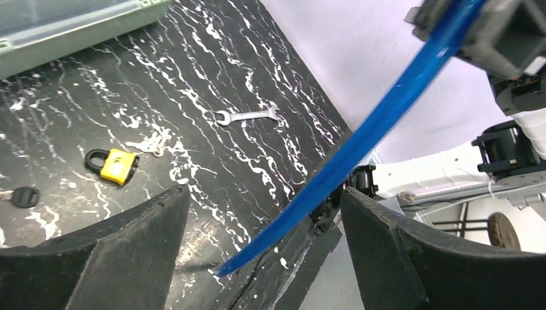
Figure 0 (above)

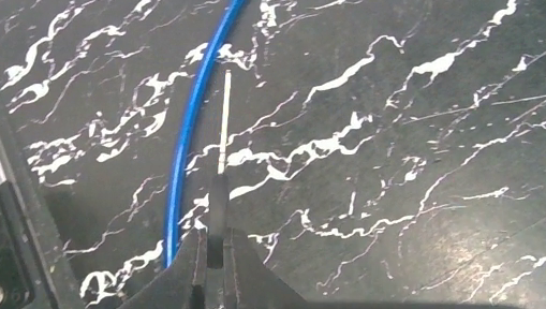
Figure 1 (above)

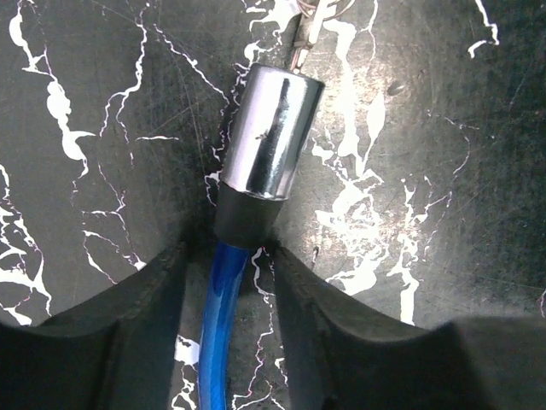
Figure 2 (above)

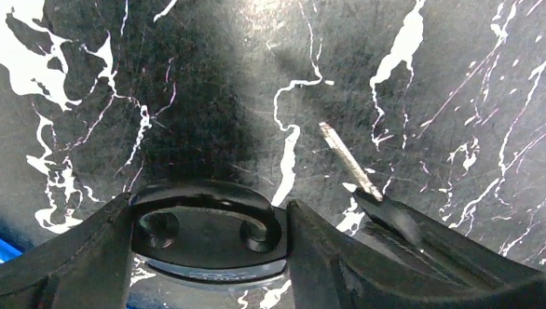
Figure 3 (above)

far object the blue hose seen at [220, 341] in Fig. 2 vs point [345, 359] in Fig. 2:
the blue hose seen at [220, 341] in Fig. 2
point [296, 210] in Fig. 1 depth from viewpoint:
35.6 centimetres
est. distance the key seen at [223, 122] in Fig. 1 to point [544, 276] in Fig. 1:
24.8 centimetres
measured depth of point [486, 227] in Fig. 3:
25.4 centimetres
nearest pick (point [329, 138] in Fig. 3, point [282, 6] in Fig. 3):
point [282, 6] in Fig. 3
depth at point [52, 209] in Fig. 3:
15.0 centimetres
